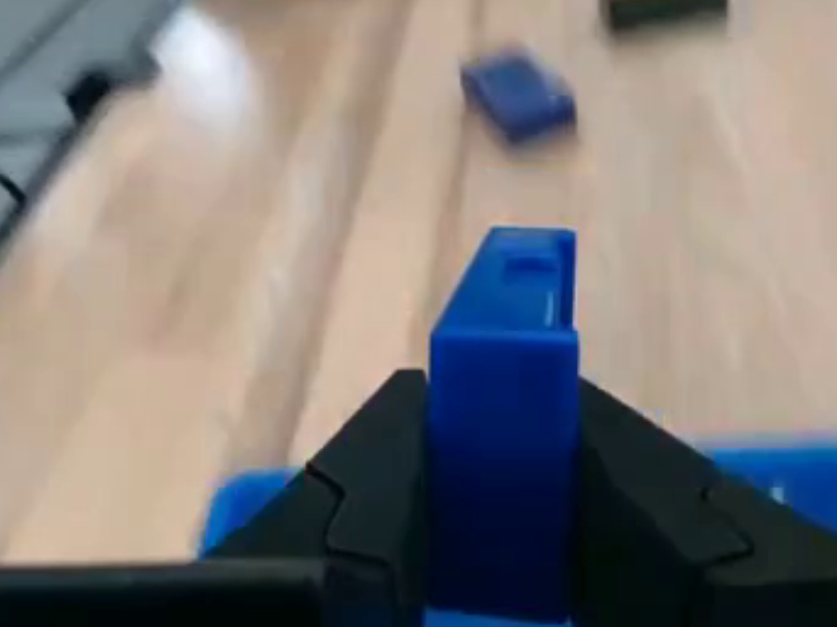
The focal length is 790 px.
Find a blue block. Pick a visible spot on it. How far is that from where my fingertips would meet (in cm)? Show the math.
Where the fingertips would meet: at (480, 399), depth ≈ 10.9 cm
Blue block: at (517, 91), depth ≈ 37.7 cm
Ahead = object depth − fingertip depth = 37.7 − 10.9 = 26.8 cm
Right of the fingertips ≈ 4.4 cm
Down from the fingertips ≈ -10.1 cm
Straight-line distance = √(ahead² + right² + down²) = √(26.8² + 4.4² + (-10.1)²) = 29.0 cm
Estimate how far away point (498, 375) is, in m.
0.082
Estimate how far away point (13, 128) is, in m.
2.397
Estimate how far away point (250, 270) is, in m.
0.346
